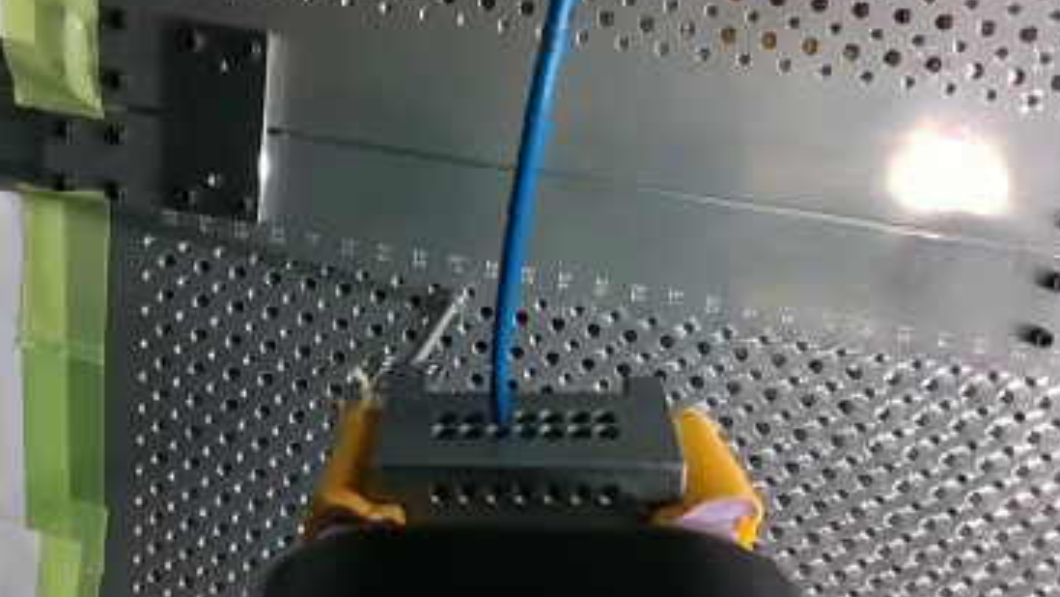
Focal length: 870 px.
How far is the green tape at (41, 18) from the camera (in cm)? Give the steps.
Actual span ~ 4.8 cm
Opposite edges: (5, 27), (97, 24)
Apparent span = sqrt((97 - 5)**2 + (27 - 24)**2) = 92 px
Depth = focal length * actual span / apparent span = 870 * 4.8 / 92 = 45.4 cm
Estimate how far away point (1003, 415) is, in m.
0.47
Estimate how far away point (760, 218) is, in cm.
45.2
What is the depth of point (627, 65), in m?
0.44
